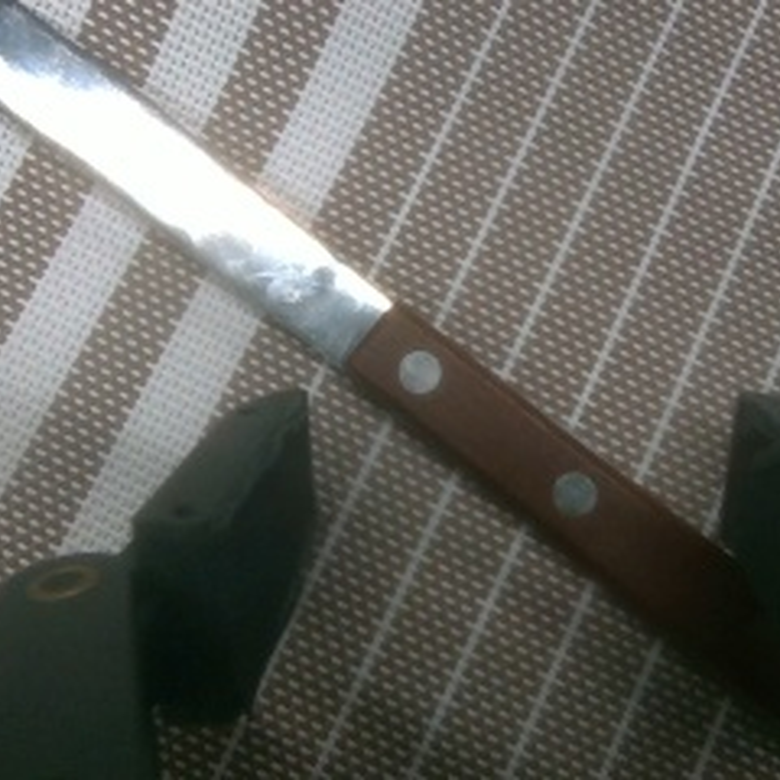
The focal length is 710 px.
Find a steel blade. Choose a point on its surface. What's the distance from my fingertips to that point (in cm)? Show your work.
Where the fingertips would meet: at (509, 431), depth ~ 11.2 cm
Steel blade: at (157, 160), depth ~ 11.5 cm
Ahead = object depth - fingertip depth = 11.5 - 11.2 = 0.3 cm
Right of the fingertips ~ -5.7 cm
Down from the fingertips ~ -4.4 cm
Total distance = sqrt(ahead**2 + right**2 + down**2) = sqrt(0.3**2 + (-5.7)**2 + (-4.4)**2) = 7.2 cm
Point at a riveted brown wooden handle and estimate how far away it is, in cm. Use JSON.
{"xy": [531, 472], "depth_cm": 11.0}
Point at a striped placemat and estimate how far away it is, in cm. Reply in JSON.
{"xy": [771, 196], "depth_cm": 12.3}
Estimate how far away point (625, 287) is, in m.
0.120
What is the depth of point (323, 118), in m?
0.120
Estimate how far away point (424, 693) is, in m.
0.111
